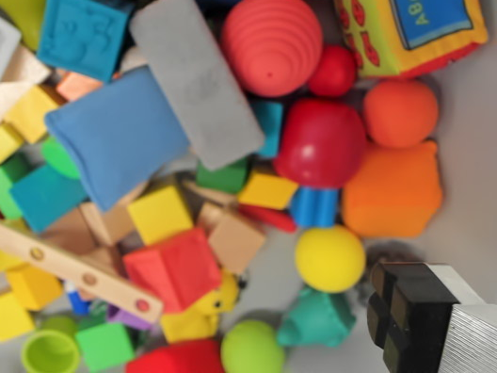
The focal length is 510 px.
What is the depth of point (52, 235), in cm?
42.4
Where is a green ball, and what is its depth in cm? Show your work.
Pixel: (250, 349)
Edge pixels: (221, 346), (280, 346)
Span in the image = 280 - 221 = 59 px
Actual span ≈ 5.2 cm
Distance from the camera = focal length × actual span / span in the image = 510 × 5.2 / 59 = 44.9 cm
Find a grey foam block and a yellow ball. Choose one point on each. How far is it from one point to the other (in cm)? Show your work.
Grey foam block: at (171, 33), depth ≈ 34.6 cm
Yellow ball: at (330, 254), depth ≈ 41.0 cm
Difference across the image ≈ 20.9 cm
Depth difference = 41.0 - 34.6 = 6.4 cm
Distance = √(difference across the image² + depth difference²) = √(20.9² + 6.4²) = 21.9 cm
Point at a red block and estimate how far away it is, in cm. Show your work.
Pixel: (178, 268)
Edge pixels: (143, 287), (214, 259)
Span in the image = √((214 - 143)² + (287 - 259)²) = 76 px
Actual span ≈ 6.0 cm
Distance from the camera = focal length × actual span / span in the image = 510 × 6.0 / 76 = 40.3 cm
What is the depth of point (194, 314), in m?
0.445
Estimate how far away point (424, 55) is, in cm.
34.1
